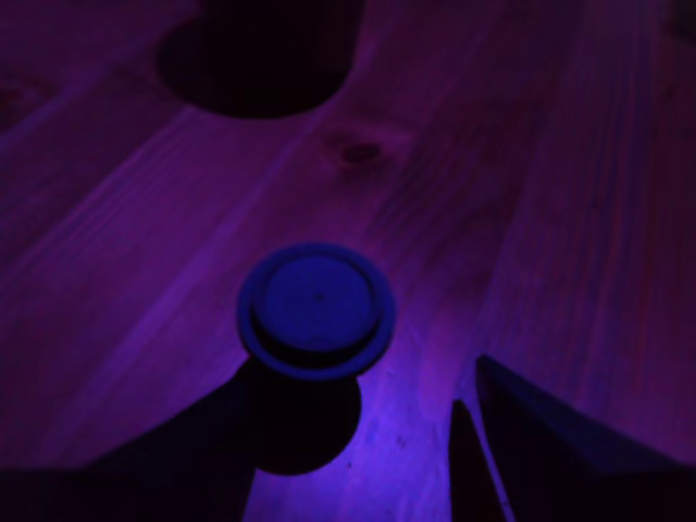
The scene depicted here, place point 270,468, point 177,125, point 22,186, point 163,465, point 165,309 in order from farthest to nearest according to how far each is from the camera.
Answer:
point 177,125 > point 22,186 > point 165,309 > point 270,468 > point 163,465

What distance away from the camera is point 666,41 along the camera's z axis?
273mm

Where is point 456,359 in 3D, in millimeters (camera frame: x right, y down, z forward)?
(32, 28, 148)

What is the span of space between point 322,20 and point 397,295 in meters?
0.12

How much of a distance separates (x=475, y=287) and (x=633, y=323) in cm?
5.2

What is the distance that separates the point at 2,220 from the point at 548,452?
0.565 feet

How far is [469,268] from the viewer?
168 millimetres

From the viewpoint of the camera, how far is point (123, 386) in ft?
0.44

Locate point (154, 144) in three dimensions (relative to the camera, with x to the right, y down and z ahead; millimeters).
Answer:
(-74, -46, 187)

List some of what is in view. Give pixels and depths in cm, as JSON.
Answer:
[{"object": "dark knot", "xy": [359, 153], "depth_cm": 19.6}]

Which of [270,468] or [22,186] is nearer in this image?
[270,468]

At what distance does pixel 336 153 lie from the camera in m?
0.19

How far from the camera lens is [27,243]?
156 millimetres

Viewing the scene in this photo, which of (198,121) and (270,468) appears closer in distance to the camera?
(270,468)

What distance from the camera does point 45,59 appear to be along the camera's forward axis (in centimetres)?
21.0

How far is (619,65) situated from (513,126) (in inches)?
3.42

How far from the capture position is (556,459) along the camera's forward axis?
0.273 feet

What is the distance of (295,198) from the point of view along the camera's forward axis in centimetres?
17.9
